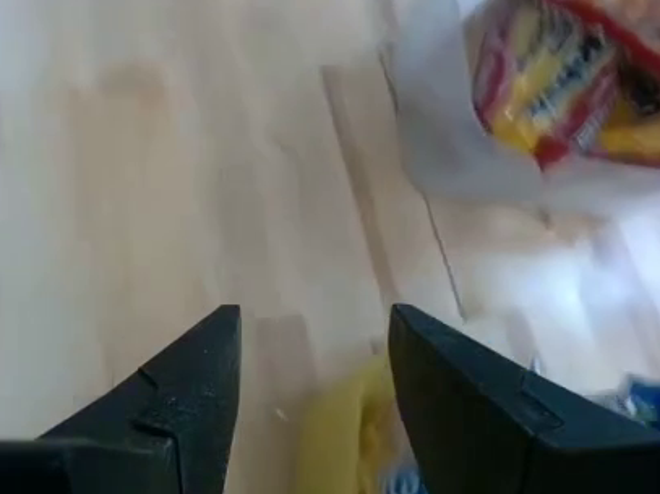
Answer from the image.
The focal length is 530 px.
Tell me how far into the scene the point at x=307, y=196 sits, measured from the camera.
263 millimetres

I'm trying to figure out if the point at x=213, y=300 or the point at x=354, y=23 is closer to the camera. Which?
The point at x=213, y=300

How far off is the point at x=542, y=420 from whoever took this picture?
66 millimetres

